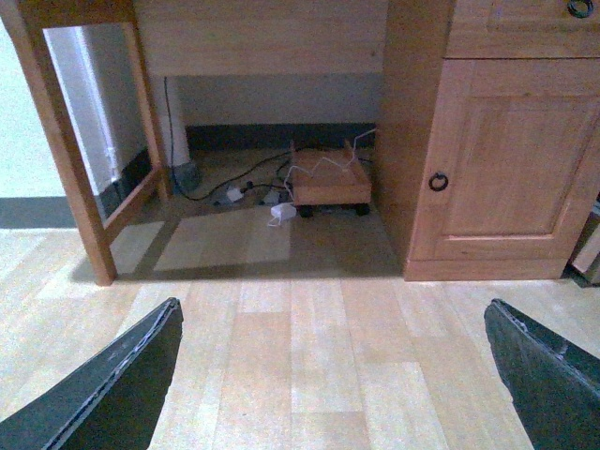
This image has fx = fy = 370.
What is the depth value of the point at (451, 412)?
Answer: Around 65.3 cm.
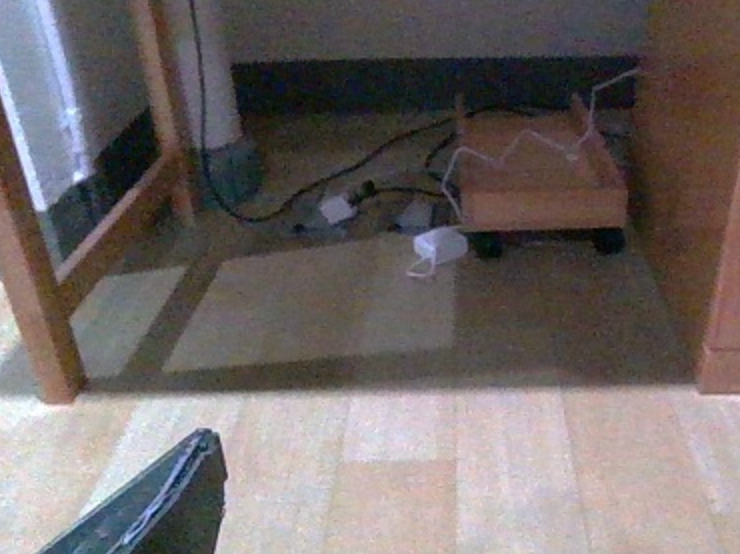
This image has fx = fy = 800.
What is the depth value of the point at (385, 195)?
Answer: Around 144.0 cm.
